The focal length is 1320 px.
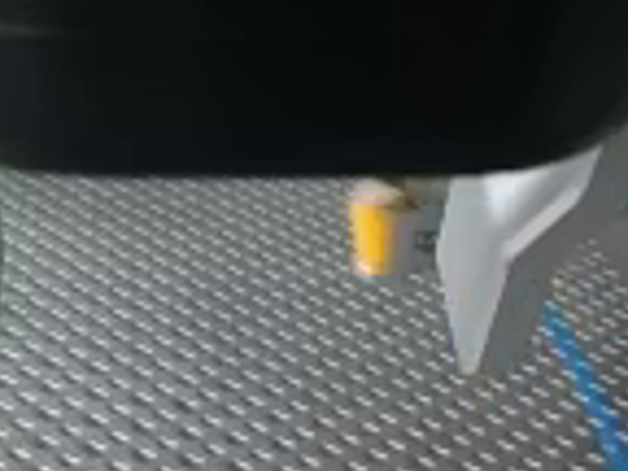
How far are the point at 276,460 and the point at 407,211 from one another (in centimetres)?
17.1

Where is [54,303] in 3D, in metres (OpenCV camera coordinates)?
(-0.124, 0.032, 0.625)

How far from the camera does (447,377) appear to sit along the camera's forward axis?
0.65 meters

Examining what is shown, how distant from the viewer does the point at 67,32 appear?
8.3 centimetres

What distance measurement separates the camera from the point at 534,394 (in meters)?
0.65

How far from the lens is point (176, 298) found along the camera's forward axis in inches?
25.76

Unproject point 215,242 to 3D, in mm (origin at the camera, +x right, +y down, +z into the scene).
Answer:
(-53, 3, 720)

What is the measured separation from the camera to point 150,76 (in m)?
0.09

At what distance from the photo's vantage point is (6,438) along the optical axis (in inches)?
20.51

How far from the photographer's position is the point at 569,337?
27.74 inches

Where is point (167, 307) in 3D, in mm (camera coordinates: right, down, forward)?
(-71, 35, 646)

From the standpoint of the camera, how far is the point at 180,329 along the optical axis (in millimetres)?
629

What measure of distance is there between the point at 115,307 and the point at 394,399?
14.0 cm

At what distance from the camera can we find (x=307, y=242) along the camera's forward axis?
0.74m

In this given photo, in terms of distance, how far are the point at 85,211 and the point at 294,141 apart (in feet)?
2.10
